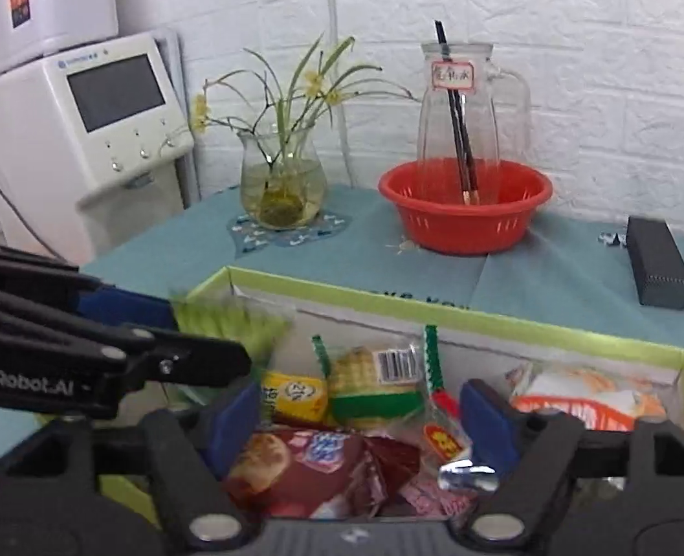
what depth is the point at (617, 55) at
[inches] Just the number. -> 17.2
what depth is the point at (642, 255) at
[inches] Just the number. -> 15.5
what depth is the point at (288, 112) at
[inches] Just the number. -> 21.6
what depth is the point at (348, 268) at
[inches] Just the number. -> 19.0
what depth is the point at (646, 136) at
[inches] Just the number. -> 18.2
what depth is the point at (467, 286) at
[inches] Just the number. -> 17.1
